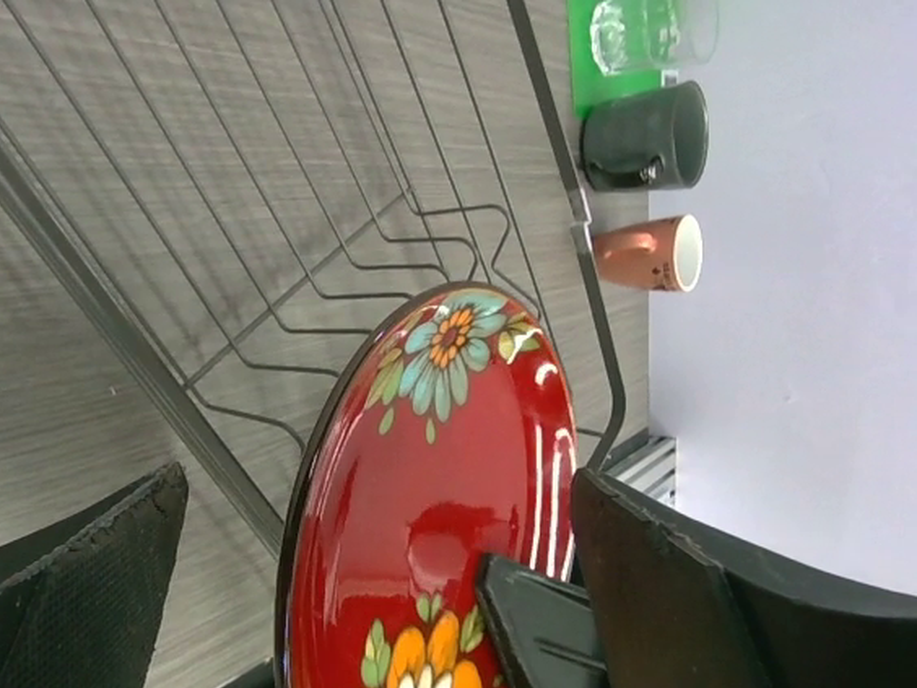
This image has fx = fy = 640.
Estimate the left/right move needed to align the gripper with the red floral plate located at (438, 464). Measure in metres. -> 0.015 m right
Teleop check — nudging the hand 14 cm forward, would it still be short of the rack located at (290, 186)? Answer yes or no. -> yes
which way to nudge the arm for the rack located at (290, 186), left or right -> left
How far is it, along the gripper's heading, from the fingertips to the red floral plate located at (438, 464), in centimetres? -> 2.2 cm
